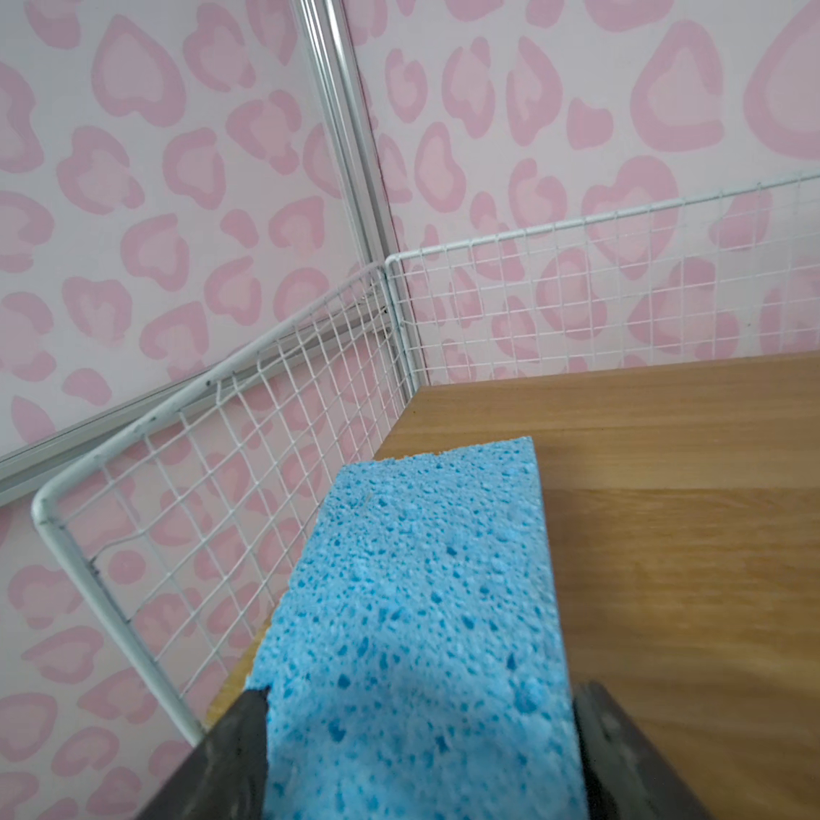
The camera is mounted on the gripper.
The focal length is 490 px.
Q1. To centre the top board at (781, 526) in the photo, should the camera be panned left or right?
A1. right

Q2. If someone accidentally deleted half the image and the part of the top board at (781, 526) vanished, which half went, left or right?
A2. right

